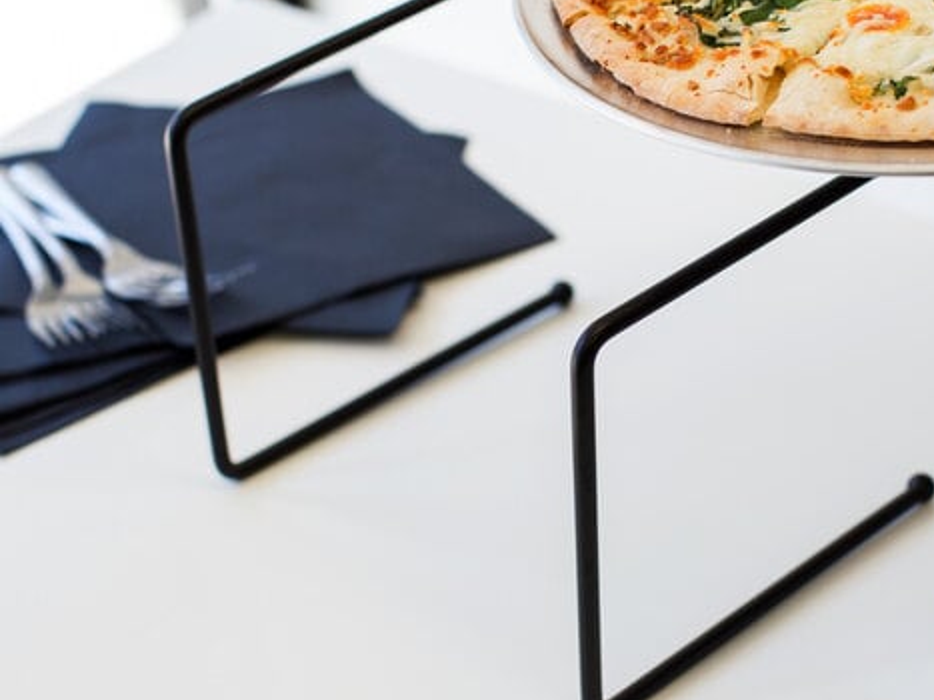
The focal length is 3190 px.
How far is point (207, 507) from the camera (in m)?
1.390
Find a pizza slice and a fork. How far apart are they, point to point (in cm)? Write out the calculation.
Pizza slice: at (901, 79), depth ≈ 128.6 cm
Fork: at (109, 247), depth ≈ 153.2 cm
Offset across the image ≈ 36.4 cm
Depth offset = 153.2 − 128.6 = 24.6 cm
Total distance = √(offset across the image² + depth offset²) = √(36.4² + 24.6²) = 43.9 cm
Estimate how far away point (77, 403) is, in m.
1.461
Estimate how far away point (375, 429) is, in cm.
144.3
